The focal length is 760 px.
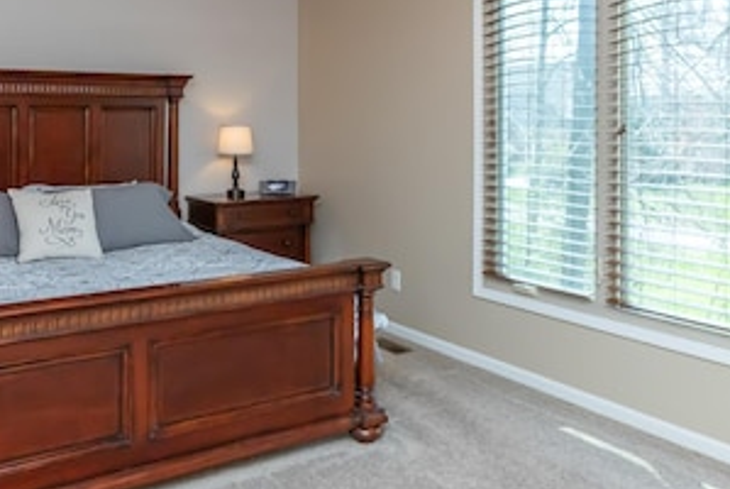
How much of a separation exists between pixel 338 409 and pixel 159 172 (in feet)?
7.56

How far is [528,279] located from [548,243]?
0.78 feet

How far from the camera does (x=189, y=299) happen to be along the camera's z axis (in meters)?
2.72

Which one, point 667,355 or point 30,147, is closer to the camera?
point 667,355

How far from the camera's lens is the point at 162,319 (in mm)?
2677

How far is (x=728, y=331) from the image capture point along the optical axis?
327 cm

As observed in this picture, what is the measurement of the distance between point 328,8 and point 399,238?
5.68 feet

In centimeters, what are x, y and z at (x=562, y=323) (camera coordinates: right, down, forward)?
(94, 37, 392)

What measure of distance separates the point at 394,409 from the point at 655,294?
127 cm

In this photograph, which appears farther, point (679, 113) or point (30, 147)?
point (30, 147)

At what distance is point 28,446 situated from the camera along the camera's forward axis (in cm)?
244

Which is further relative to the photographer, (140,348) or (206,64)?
(206,64)

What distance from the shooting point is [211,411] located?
286cm

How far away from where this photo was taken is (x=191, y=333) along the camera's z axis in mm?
2770

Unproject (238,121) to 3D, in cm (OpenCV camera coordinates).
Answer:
(-93, -89, 532)

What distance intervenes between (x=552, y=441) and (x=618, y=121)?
4.73 ft

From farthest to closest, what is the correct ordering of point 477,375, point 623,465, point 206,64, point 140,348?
point 206,64, point 477,375, point 623,465, point 140,348

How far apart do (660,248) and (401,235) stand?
5.63 ft

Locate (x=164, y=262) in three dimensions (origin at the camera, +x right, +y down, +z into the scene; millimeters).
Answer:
(-922, 80, 3391)

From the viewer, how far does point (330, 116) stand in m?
5.32

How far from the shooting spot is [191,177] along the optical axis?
5.11m

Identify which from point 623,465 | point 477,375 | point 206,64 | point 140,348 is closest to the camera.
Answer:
point 140,348

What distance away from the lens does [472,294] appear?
14.4ft
